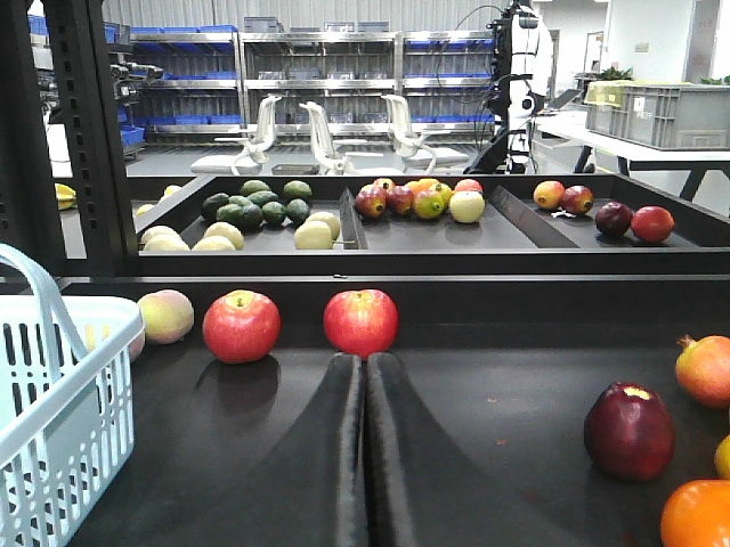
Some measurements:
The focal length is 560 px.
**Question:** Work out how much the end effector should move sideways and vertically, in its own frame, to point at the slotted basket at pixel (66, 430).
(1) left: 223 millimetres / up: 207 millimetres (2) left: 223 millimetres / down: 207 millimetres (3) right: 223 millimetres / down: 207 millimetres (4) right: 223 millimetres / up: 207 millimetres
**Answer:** (2)

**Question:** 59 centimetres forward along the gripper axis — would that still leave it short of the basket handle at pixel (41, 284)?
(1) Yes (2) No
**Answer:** (2)

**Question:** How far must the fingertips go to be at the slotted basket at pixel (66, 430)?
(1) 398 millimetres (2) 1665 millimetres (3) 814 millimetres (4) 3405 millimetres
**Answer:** (1)

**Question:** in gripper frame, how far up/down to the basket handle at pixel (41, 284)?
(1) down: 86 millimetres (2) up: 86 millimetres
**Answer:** (1)

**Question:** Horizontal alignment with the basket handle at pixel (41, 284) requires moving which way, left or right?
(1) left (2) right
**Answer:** (1)

